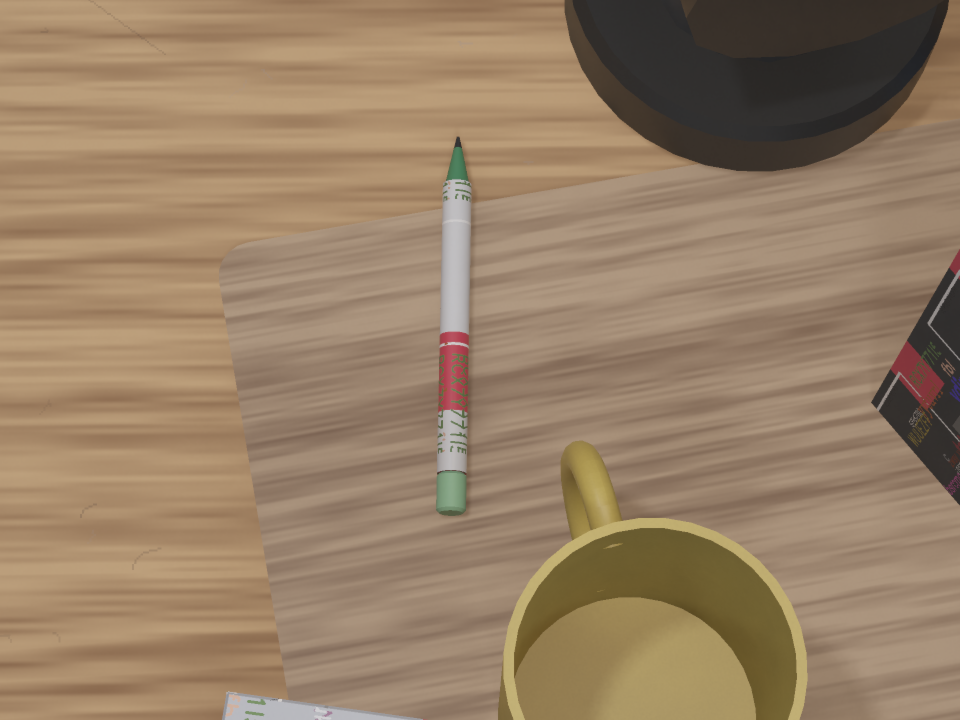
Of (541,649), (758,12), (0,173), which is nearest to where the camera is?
(758,12)

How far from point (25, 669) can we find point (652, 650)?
0.672 feet

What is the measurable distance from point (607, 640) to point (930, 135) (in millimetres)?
214

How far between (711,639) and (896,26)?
0.713ft

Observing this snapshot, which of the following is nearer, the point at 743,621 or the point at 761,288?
the point at 743,621

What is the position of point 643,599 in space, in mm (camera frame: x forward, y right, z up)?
(796, 54, -79)

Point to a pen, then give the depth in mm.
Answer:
(454,338), 816 mm

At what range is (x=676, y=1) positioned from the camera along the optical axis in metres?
0.810

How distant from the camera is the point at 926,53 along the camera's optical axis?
32.46 inches

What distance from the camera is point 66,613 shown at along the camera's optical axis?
799 mm

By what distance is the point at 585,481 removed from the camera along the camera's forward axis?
72.1 centimetres

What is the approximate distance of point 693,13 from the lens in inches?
28.46

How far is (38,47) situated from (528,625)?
28.4 centimetres

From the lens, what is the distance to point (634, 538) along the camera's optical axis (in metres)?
0.714

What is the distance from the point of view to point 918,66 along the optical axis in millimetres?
823

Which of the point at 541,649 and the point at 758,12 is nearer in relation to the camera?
the point at 758,12

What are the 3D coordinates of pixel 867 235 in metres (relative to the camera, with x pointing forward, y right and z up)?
(0.839, 0.134, 0.043)

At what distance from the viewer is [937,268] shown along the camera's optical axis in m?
0.835
